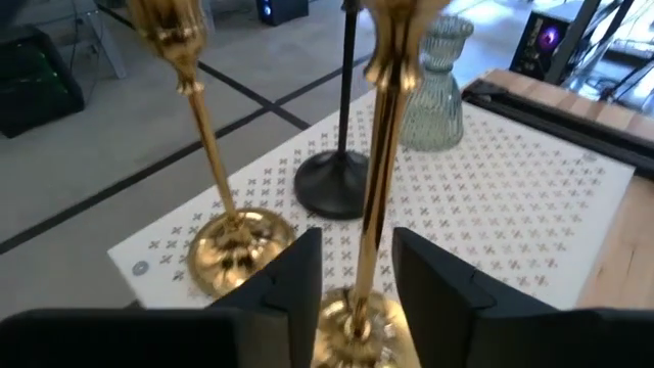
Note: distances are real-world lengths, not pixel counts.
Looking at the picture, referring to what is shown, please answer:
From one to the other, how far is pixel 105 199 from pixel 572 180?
5.770ft

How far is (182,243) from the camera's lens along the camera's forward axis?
0.23 metres

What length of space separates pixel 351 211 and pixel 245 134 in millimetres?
1831

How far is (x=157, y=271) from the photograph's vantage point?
0.694 feet

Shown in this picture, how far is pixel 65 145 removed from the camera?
1815 millimetres

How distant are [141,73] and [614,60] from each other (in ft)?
11.81

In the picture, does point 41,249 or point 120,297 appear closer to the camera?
point 120,297

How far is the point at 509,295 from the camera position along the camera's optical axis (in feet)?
0.20

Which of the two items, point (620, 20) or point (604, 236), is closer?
point (604, 236)

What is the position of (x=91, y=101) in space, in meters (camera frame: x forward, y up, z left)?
(2.143, 0.560, 1.558)

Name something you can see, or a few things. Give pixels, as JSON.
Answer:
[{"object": "gold candle stick holder", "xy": [373, 184]}]

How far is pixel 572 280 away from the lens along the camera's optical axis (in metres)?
0.20

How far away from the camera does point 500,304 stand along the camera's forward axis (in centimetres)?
5.9

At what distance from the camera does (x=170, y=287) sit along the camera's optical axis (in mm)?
203

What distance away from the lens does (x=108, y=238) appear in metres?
1.36

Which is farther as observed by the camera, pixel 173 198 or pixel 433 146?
pixel 173 198

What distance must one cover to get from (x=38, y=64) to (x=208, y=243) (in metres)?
2.36

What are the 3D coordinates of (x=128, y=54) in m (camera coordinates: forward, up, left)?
(2.653, 1.074, 1.629)
